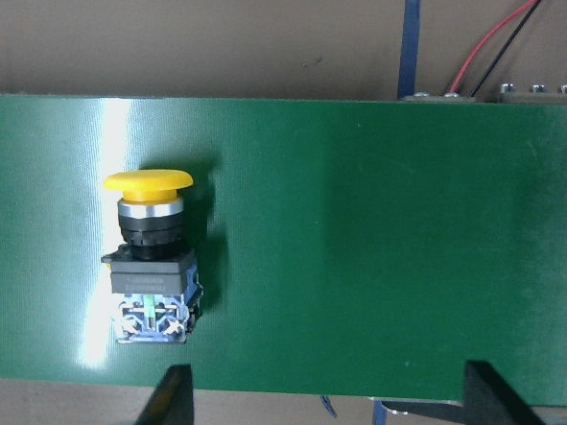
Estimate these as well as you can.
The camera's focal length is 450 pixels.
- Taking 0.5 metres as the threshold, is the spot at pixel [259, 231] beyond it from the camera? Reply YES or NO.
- NO
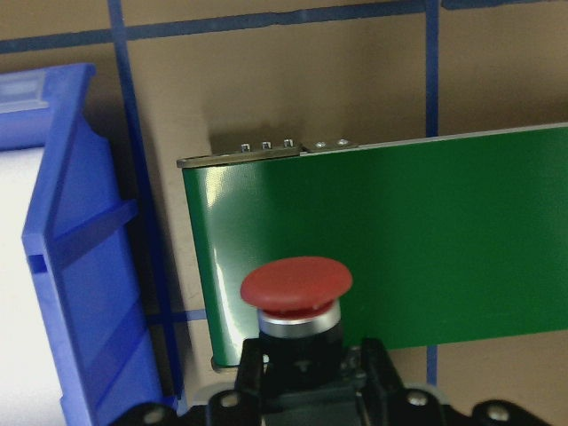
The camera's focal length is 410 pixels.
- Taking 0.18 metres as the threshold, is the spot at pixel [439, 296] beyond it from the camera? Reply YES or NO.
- YES
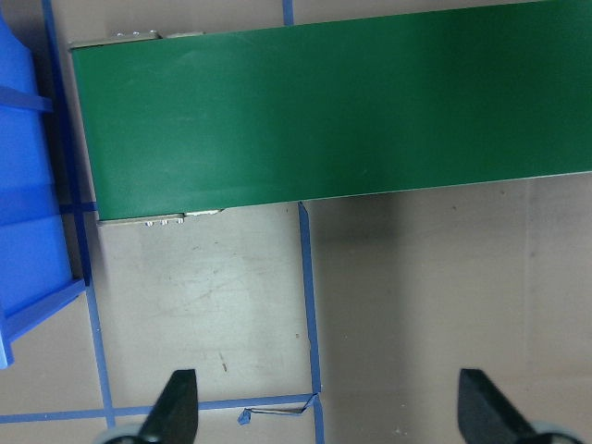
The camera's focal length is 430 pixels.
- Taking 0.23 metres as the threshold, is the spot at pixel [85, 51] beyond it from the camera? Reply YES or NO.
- YES
